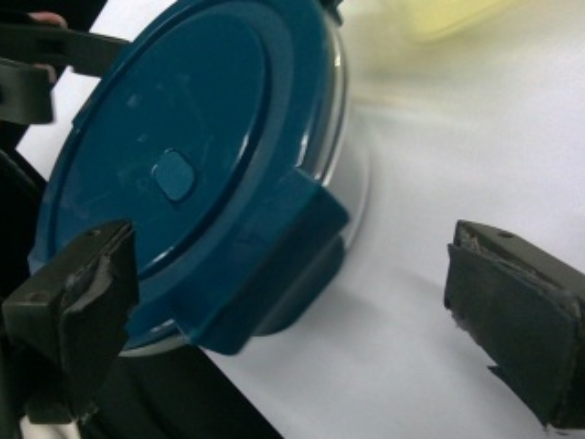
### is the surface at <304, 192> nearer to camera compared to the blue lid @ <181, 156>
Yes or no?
yes

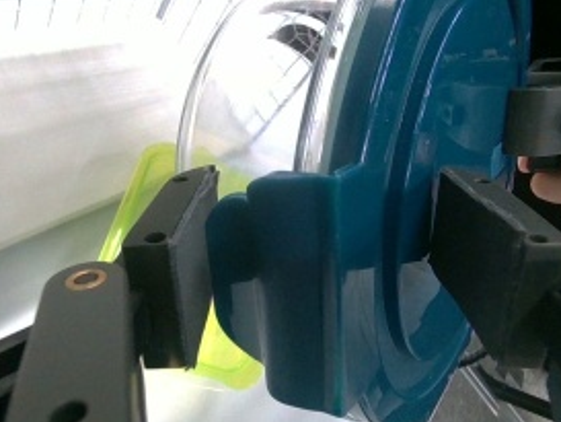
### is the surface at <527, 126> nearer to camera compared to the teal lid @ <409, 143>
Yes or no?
no

